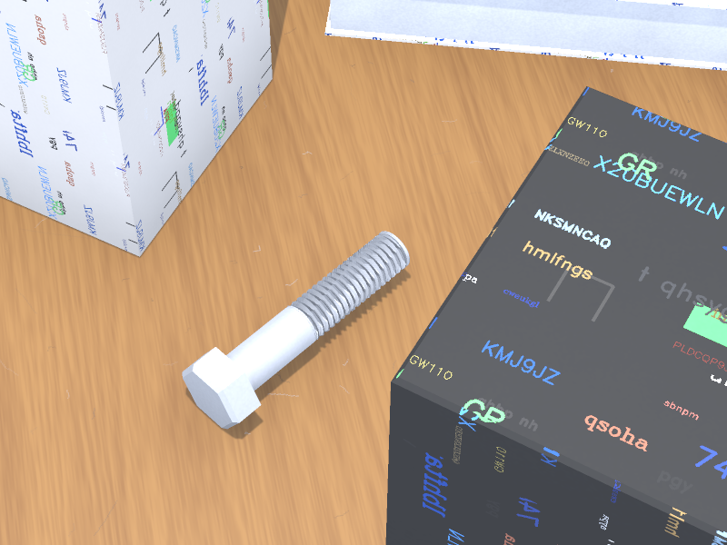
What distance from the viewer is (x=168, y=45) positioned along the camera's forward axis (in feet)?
1.486

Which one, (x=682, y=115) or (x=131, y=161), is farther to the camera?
(x=682, y=115)

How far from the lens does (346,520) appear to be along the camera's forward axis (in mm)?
441

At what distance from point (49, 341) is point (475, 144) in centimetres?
13.5

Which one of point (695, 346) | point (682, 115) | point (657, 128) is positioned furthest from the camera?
point (682, 115)

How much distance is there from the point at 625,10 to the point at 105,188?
0.533 ft

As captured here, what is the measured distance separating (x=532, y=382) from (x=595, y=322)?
1.4 centimetres

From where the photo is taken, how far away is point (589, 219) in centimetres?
27.3

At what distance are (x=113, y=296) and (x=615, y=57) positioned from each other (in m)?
0.168

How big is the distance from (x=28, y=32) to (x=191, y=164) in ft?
0.255

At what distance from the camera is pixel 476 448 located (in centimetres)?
25.8

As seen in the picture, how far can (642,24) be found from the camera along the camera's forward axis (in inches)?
20.58

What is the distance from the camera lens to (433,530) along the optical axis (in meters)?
0.284

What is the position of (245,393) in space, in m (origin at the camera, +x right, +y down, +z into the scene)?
(-0.030, 0.030, 0.446)

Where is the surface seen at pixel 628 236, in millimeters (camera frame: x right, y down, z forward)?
(40, -5, 271)

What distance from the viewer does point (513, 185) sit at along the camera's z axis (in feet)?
1.656

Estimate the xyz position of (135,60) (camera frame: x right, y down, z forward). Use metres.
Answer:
(-0.056, -0.052, 0.439)

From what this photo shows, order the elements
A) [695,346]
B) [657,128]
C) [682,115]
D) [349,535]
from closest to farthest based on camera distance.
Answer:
[695,346], [657,128], [349,535], [682,115]

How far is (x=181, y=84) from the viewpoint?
469 millimetres

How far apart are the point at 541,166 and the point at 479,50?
0.858 ft

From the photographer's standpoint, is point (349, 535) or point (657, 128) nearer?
point (657, 128)

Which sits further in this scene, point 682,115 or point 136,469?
point 682,115

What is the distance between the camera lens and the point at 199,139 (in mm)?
495
